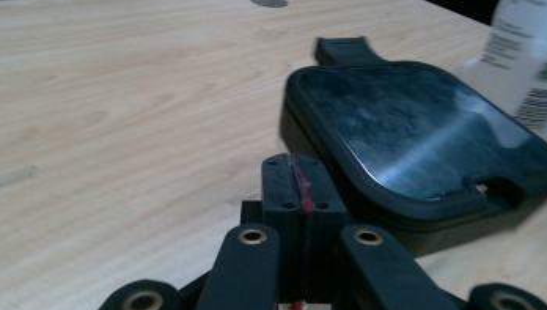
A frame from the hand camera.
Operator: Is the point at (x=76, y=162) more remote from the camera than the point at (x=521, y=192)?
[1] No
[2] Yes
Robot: [2]
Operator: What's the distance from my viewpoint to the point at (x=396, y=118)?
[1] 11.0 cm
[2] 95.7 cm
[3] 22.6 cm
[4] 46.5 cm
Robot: [1]
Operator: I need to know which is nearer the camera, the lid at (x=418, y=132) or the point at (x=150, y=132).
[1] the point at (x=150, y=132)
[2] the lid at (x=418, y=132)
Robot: [2]
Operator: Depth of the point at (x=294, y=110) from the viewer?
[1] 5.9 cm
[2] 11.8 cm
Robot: [2]
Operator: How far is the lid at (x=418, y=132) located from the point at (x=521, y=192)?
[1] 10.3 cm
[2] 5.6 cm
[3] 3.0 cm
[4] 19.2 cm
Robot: [3]
